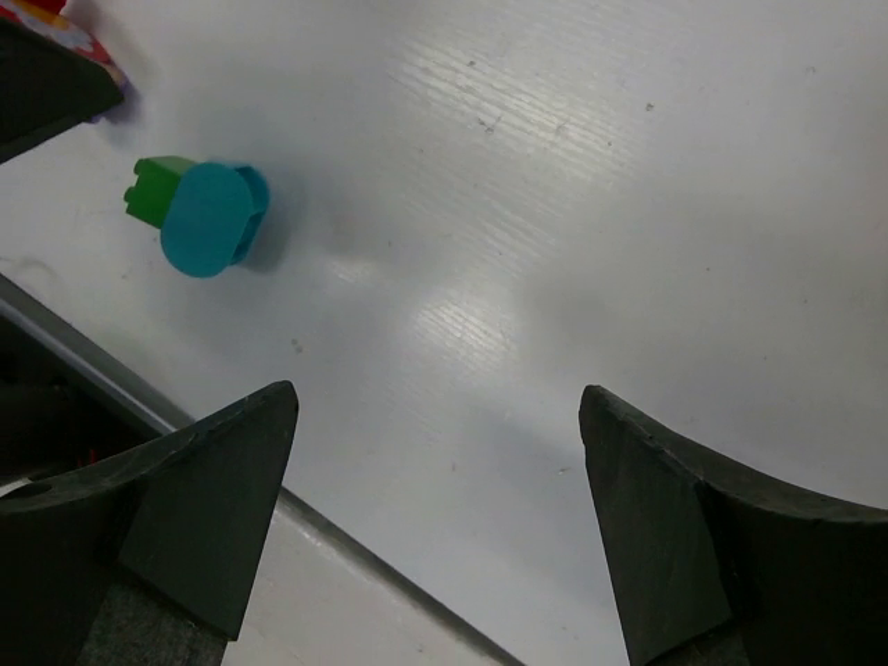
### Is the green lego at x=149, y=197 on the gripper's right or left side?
Looks like left.

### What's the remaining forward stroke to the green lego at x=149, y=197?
I'd say 14.8 centimetres.

